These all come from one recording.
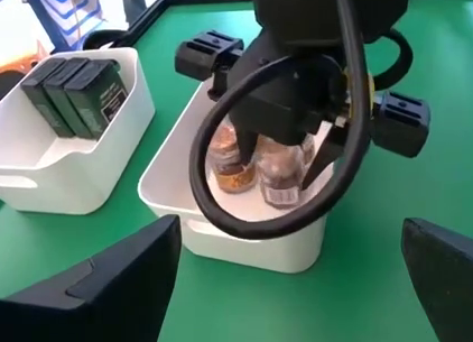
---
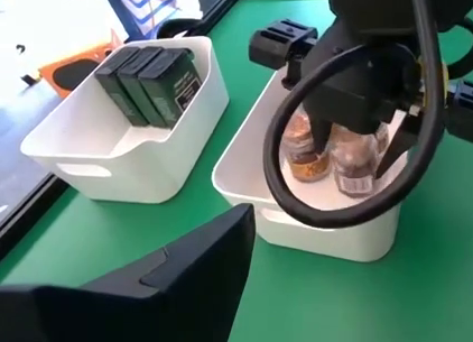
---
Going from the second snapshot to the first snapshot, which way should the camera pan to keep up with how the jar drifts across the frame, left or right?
left
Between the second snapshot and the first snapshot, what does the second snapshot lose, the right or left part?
right
